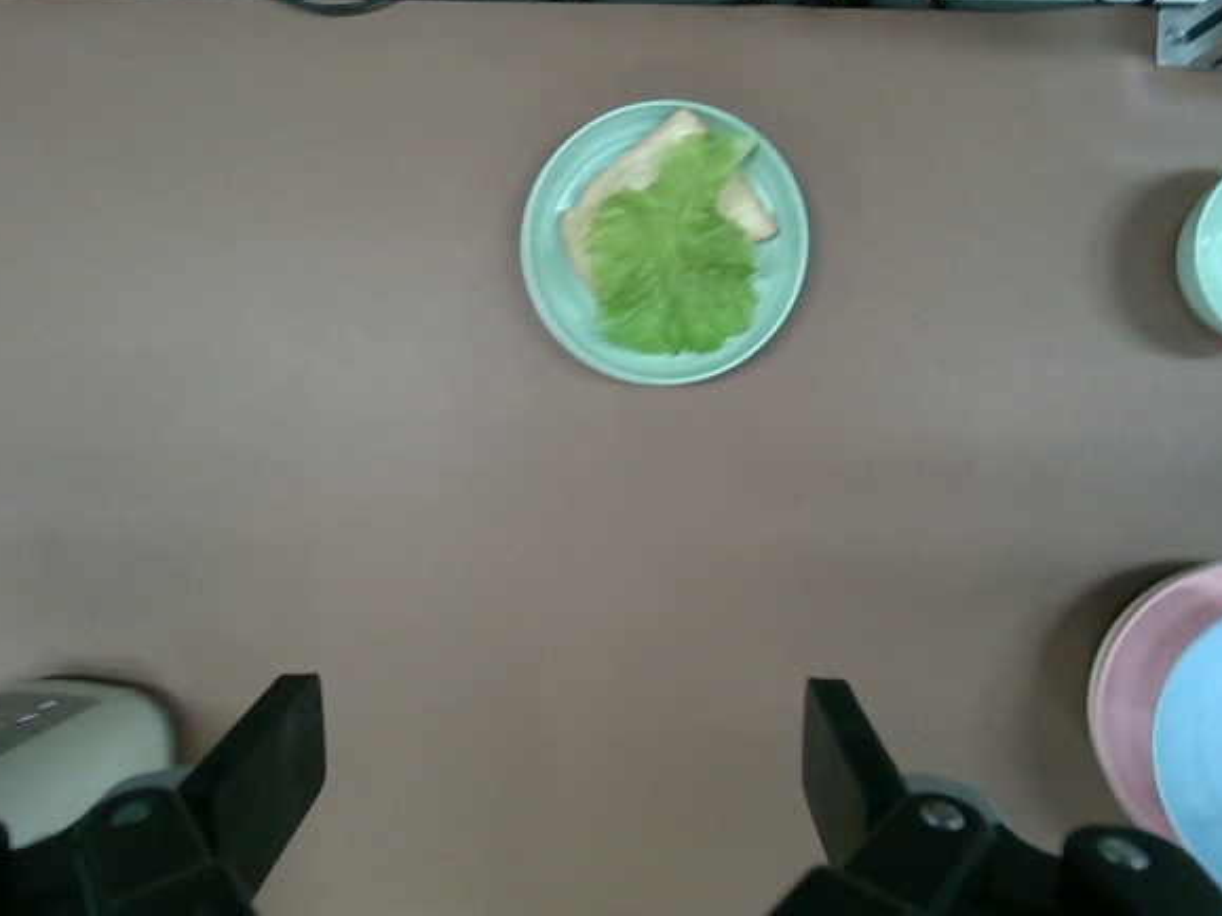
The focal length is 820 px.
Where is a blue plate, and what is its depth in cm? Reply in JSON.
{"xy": [1220, 710], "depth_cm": 53.3}
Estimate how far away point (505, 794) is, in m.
0.600
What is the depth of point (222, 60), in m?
0.612
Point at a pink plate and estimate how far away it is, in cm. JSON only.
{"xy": [1149, 636], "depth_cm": 54.7}
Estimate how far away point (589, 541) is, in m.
0.599
